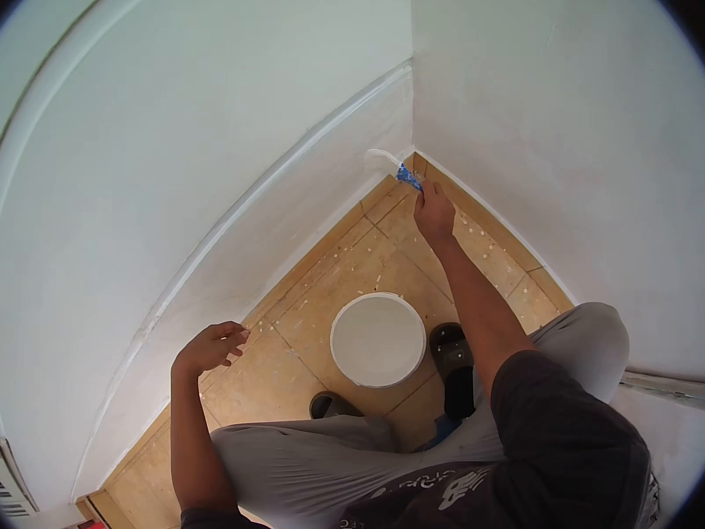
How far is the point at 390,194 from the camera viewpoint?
75.9 cm

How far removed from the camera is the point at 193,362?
324 millimetres

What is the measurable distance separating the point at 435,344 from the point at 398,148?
0.494m

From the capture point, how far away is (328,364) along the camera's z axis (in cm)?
69.1

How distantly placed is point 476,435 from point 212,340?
1.417 feet

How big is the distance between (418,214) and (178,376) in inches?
20.23

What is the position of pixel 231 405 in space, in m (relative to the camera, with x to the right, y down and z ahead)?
(-0.378, 0.446, 0.714)

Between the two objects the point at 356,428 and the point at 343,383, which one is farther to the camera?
the point at 343,383

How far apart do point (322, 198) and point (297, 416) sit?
59.1 centimetres

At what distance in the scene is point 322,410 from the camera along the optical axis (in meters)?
0.641

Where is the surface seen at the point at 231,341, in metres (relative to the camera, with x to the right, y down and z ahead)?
(-0.191, 0.122, 0.387)

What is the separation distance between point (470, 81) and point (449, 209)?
0.255m

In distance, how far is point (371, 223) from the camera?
2.429 ft

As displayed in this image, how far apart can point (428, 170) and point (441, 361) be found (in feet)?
1.634

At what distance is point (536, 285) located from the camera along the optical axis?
640mm

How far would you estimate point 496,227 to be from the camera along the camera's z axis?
0.678m

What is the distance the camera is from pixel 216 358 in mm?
355

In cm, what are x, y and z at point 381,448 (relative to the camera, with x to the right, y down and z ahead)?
(7.2, 42.5, 52.4)

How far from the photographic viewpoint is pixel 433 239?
0.505 meters

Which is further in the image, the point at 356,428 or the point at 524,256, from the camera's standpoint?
the point at 524,256
